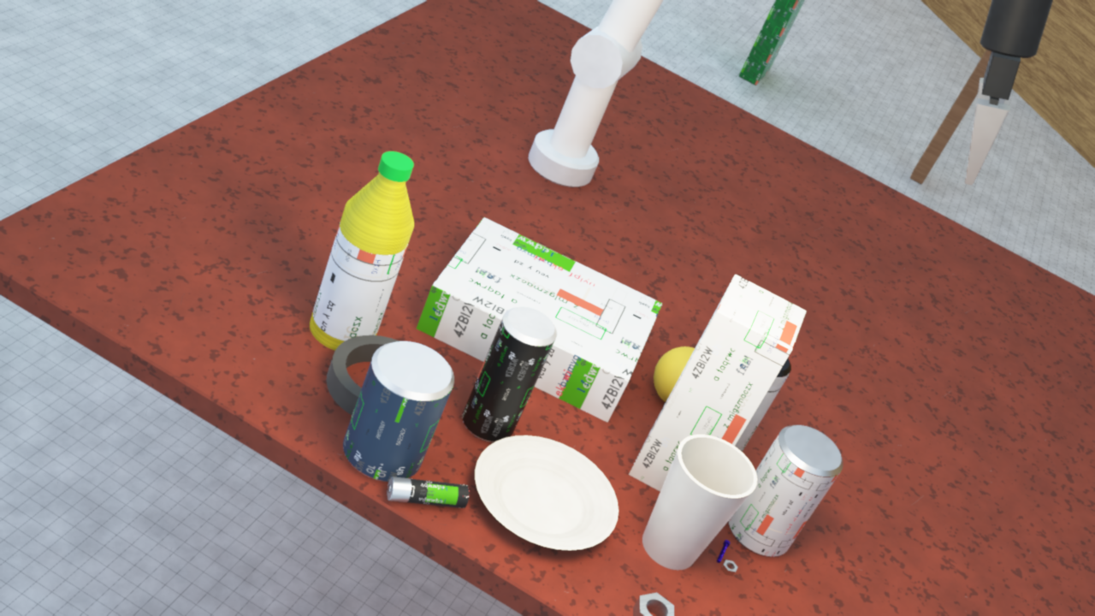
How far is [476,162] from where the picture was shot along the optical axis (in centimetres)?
163.1

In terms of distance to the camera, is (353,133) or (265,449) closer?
(265,449)

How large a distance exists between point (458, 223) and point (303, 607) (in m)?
0.642

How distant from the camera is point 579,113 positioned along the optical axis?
5.294 feet

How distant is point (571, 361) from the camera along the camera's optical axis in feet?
4.225

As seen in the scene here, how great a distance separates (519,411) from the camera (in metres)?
1.212

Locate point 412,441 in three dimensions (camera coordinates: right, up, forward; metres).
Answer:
(-0.117, -0.117, 1.111)

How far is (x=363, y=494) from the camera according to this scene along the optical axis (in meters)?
1.125

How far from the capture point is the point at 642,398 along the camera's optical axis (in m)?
1.366

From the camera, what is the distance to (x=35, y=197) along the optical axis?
228.6 centimetres

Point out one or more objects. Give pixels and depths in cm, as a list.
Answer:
- plate (547, 492): 119.6 cm
- nut (730, 568): 120.6 cm

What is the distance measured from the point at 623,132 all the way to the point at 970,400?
61.0 cm

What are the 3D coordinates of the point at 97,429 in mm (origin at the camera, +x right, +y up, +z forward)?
(-677, -182, 1919)

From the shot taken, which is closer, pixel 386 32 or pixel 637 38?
pixel 637 38

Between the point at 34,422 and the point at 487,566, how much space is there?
3.464ft

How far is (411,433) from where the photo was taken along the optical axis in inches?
43.42

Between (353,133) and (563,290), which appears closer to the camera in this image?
(563,290)

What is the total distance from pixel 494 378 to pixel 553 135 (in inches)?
21.92
